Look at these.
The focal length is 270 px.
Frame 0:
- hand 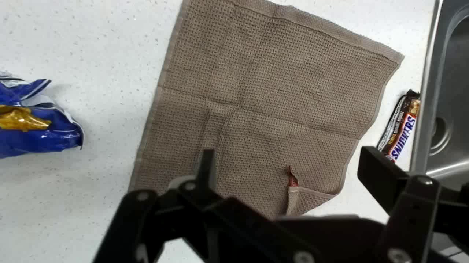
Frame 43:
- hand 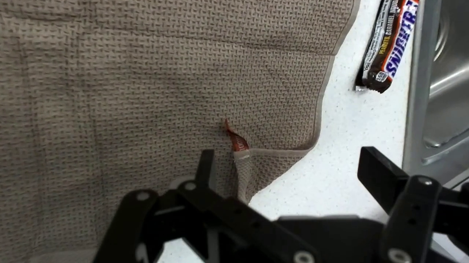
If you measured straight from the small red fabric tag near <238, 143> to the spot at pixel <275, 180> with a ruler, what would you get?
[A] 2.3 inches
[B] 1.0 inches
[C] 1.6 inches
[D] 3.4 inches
[D] 3.4 inches
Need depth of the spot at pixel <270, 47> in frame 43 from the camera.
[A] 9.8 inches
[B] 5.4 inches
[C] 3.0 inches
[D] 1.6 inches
[A] 9.8 inches
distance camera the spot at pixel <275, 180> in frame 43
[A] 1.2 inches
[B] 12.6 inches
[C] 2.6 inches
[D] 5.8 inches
[B] 12.6 inches
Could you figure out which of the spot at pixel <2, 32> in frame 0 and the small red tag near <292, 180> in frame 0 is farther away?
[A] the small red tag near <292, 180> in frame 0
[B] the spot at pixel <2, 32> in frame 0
[A] the small red tag near <292, 180> in frame 0
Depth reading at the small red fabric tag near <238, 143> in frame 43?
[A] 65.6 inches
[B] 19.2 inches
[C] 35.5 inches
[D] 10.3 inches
[D] 10.3 inches
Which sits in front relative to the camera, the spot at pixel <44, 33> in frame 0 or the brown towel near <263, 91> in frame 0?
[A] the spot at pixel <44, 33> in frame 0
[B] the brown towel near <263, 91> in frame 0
[A] the spot at pixel <44, 33> in frame 0
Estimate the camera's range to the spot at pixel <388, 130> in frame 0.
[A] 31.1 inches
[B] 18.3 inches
[B] 18.3 inches
